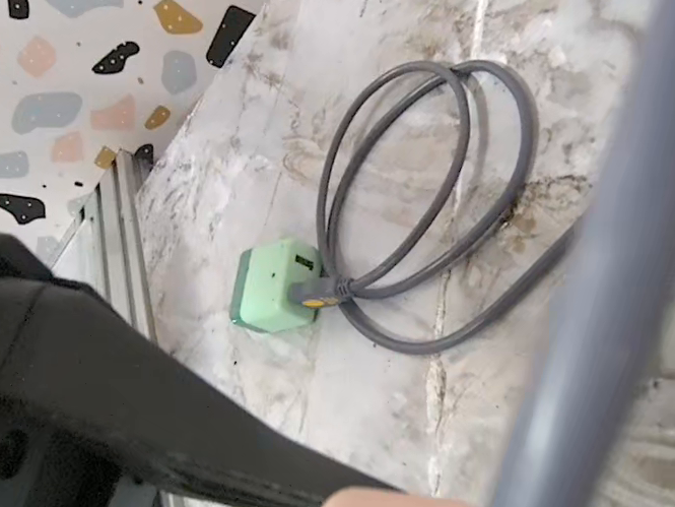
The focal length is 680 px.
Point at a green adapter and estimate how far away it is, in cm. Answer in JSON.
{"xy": [277, 267], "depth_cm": 35.3}
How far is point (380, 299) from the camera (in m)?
0.33
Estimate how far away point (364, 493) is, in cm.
9.4
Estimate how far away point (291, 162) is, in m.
0.43
